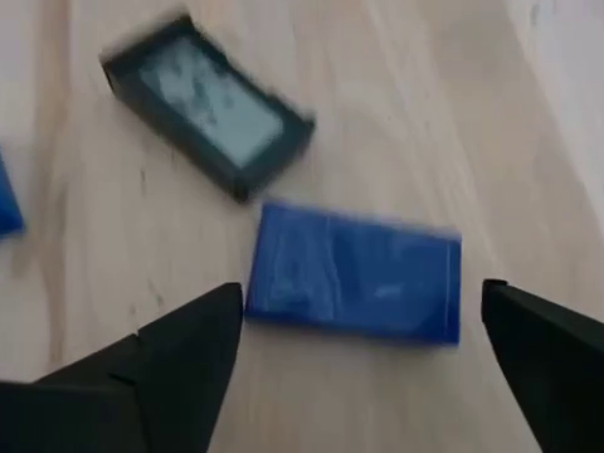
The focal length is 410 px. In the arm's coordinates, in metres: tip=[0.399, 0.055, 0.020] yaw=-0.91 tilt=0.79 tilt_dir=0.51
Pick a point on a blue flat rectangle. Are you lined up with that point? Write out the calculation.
Blue flat rectangle: pixel (352, 272)
Going straight down, the gripper lands at: (356, 303)
Error right in the image ≈ -0.001 m
Error up in the image ≈ 0.008 m
Image right, in the arm's axes = (cos(yaw), sin(yaw)) = (cos(-0.91), sin(-0.91)) = (0.614, -0.790)
Image up, in the arm's axes = (-sin(yaw), cos(yaw)) = (0.790, 0.614)
Move = error right × image right + error up × image up = -0.001 × (0.614, -0.790) + 0.008 × (0.790, 0.614) = (0.006, 0.006) m
Goal = tip + move = (0.399, 0.055) + (0.006, 0.006) = (0.405, 0.061) m
Distance to move = √(0.006² + 0.006²) = 0.008 m
Lined up (within 0.02 m)? 0.008 < 0.02, so yes
